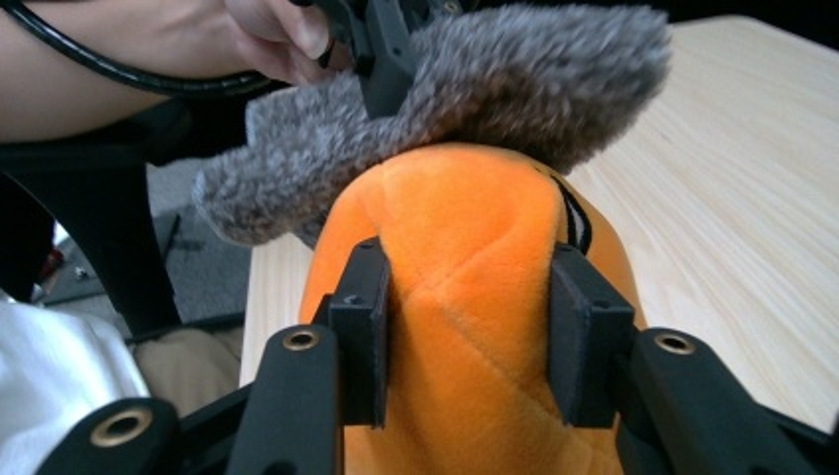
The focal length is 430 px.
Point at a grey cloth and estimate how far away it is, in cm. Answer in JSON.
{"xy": [541, 78], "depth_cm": 11.1}
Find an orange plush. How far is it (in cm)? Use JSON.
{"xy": [458, 202], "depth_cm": 9.2}
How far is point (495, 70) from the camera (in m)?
0.110
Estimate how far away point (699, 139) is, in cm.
35.8
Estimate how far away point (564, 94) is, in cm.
11.5
